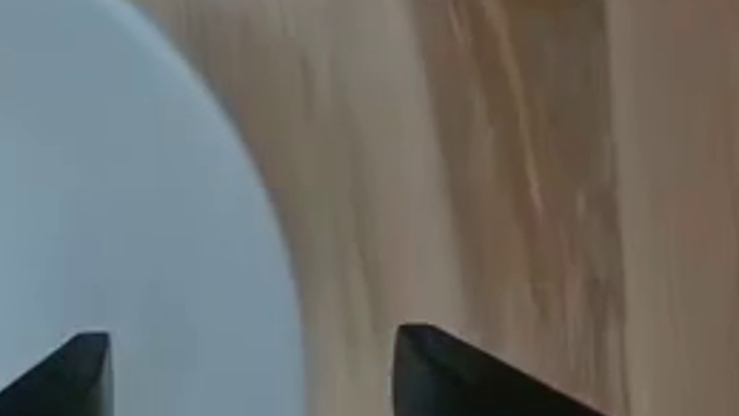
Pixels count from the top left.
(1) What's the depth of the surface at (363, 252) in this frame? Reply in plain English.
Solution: The depth is 202 mm.
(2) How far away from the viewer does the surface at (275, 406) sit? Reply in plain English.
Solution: Depth: 136 mm.
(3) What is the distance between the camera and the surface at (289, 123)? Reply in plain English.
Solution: About 197 mm.
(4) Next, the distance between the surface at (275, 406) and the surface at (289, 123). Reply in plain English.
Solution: roughly 76 mm
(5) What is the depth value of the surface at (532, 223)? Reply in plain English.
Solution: 205 mm.
